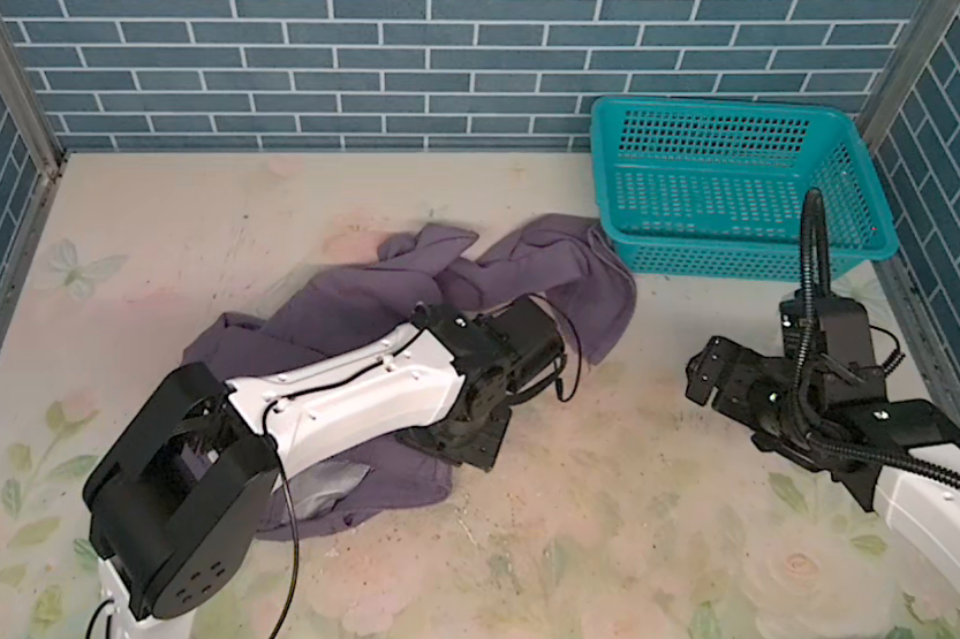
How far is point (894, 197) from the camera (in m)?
1.188
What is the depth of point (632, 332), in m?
1.041
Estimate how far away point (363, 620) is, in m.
0.831
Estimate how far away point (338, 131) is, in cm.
124.8
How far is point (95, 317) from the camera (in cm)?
106.8
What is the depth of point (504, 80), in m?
1.164
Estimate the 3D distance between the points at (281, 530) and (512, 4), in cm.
67.8
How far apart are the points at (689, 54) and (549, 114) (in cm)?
20.6
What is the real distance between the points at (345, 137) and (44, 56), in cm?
42.2
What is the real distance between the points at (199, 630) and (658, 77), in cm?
87.8
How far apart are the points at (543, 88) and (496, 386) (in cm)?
62.1
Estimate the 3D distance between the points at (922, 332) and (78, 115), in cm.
118.6
